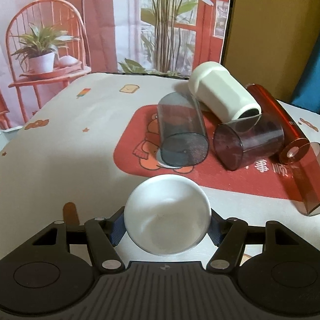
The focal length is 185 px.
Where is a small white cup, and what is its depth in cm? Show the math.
Position in the image: (167, 215)
Opposite edges: (124, 221), (210, 207)
Size in the image = √((210 - 124)² + (221 - 207)²) = 87 px
Actual size ≈ 6.2 cm
Distance from the camera = focal length · actual size / size in the image = 185 · 6.2 / 87 = 13.2 cm
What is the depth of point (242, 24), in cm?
41.3
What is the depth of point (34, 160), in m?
0.238
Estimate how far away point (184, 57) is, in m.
0.556
